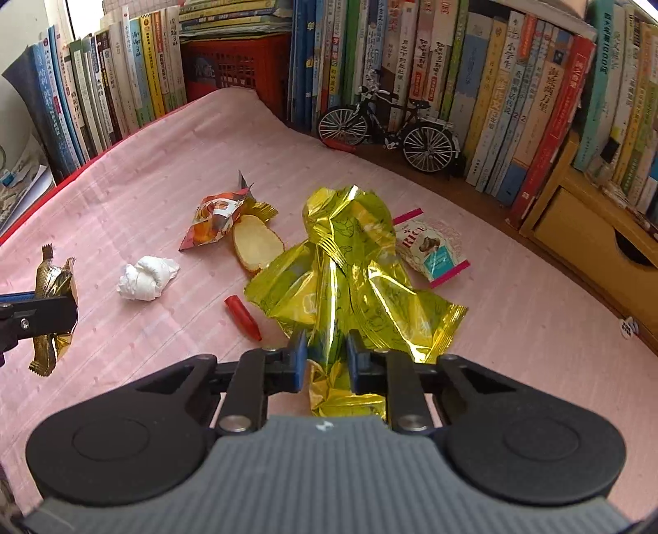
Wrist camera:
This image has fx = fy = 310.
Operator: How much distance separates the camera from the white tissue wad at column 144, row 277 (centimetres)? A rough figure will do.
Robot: ~22 centimetres
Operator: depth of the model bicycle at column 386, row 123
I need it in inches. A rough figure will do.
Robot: ~14 inches
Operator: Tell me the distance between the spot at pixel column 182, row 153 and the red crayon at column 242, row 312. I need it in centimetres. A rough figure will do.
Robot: ~27 centimetres
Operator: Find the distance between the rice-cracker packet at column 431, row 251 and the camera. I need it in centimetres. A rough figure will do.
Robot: ~25 centimetres
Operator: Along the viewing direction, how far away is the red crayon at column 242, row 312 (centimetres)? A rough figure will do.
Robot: ~22 centimetres
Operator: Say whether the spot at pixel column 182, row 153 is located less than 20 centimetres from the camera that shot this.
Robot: no
